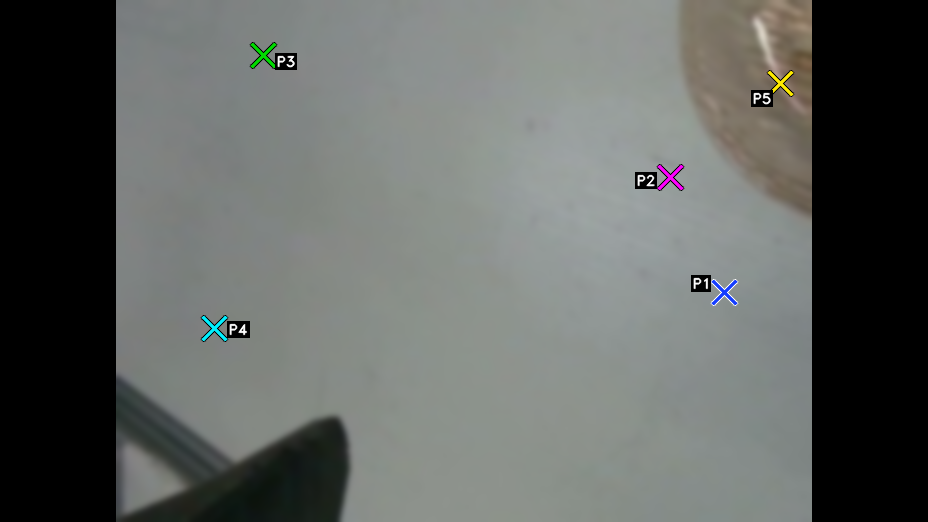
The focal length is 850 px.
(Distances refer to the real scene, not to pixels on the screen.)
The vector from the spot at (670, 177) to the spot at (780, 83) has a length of 2.3 in.
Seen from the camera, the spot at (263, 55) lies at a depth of 17.8 in.
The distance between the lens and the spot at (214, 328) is 21.1 in.
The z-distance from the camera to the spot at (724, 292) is 11.9 in.
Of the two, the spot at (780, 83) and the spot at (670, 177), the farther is the spot at (670, 177).
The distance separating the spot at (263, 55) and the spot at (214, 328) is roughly 6.8 in.
